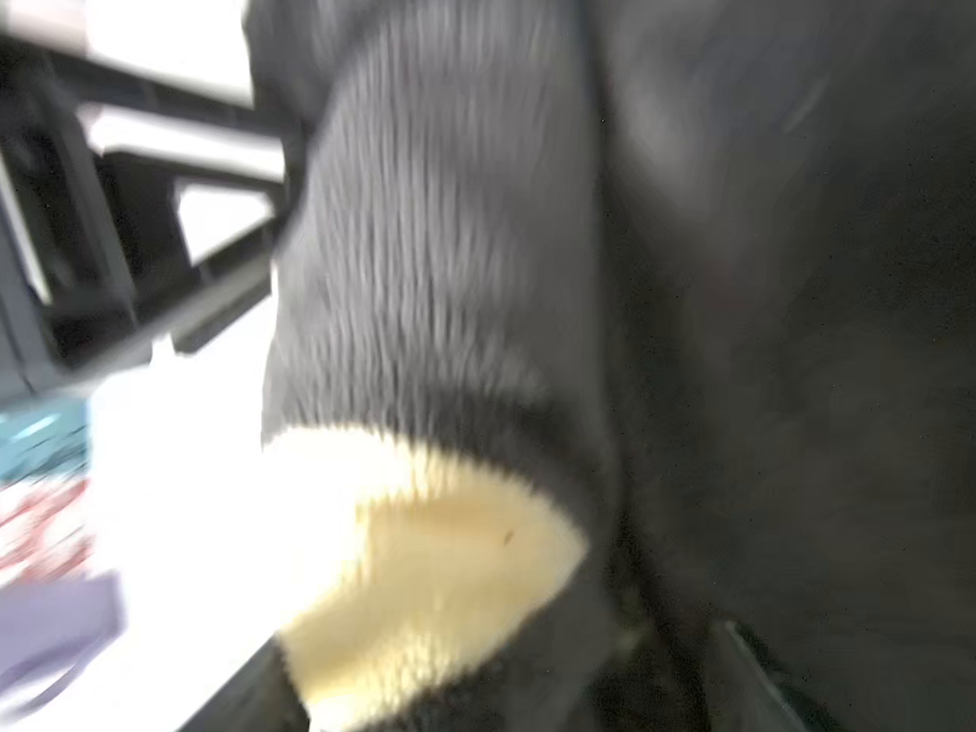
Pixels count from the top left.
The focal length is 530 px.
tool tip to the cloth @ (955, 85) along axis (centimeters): 2
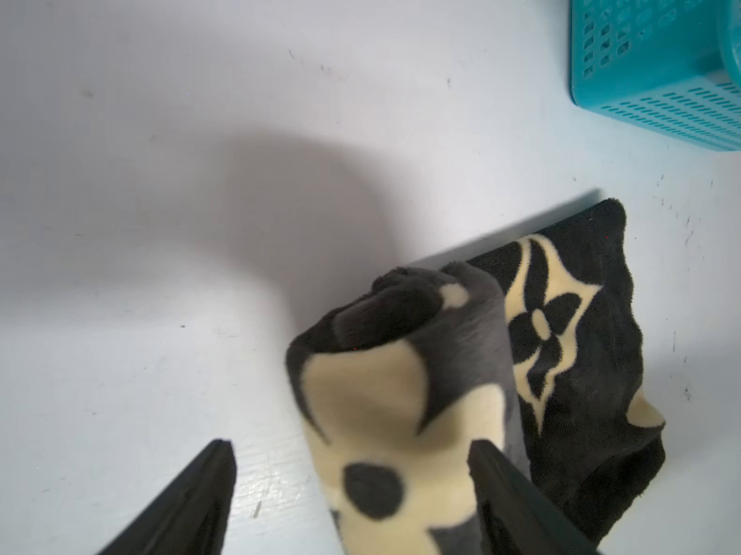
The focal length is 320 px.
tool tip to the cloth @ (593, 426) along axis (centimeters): 12
